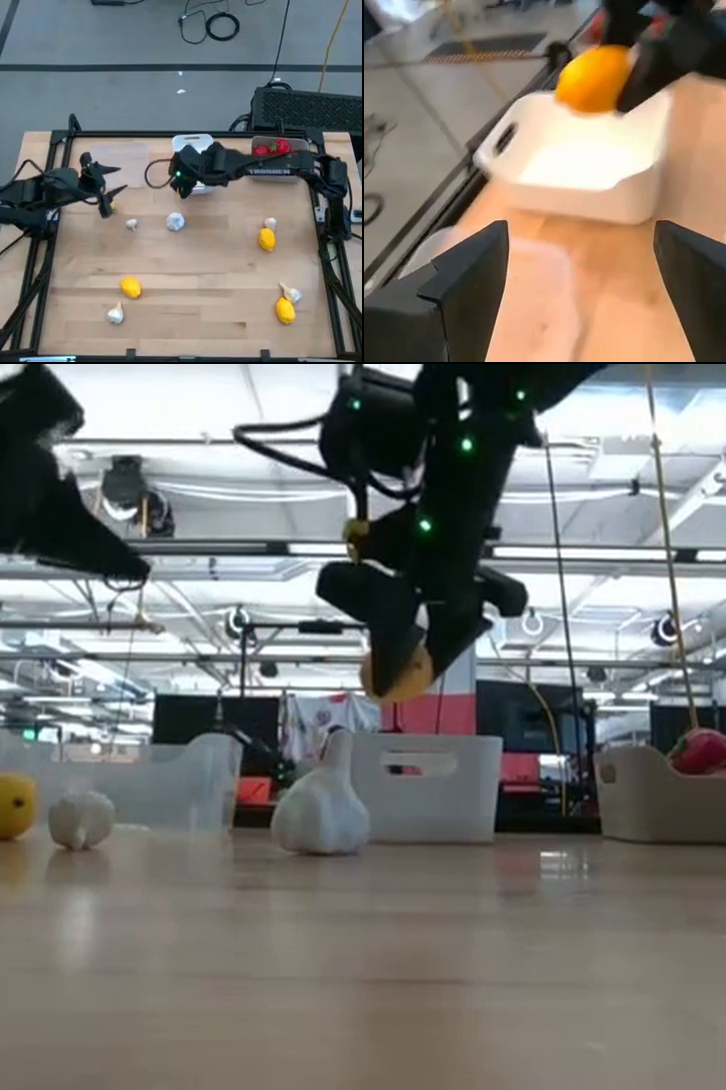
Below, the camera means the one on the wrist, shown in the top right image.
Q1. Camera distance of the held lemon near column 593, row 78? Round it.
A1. About 10 inches

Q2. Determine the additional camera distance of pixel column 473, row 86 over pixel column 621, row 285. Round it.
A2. About 100 inches

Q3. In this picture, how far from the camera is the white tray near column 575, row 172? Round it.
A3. About 16 inches

